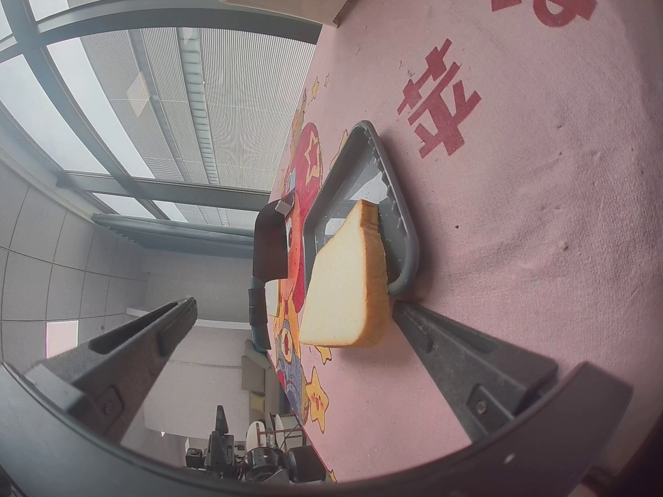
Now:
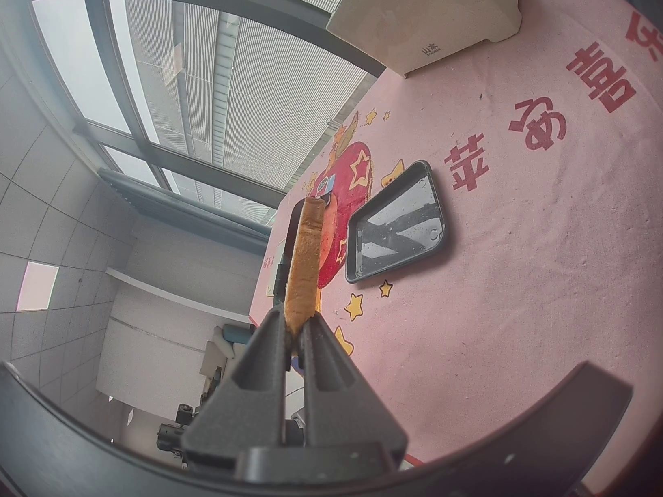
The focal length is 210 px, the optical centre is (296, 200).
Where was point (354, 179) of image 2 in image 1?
[309, 170]
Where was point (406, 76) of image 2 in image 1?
[337, 22]
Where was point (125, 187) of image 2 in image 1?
[123, 227]
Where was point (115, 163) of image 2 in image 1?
[107, 206]
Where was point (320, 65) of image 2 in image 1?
[266, 53]
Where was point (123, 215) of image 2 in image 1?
[129, 253]
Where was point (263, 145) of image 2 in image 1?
[237, 152]
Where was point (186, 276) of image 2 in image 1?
[205, 297]
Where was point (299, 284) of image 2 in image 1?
moved
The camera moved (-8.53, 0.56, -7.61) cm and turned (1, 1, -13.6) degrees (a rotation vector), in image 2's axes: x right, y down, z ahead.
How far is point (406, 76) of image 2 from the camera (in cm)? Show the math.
In image 1: (337, 22)
Lens distortion: too large to triangulate
Estimated depth ≈ 30.1 cm
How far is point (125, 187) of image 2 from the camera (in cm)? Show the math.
In image 1: (123, 227)
Lens distortion: too large to triangulate
Estimated depth ≈ 220.5 cm
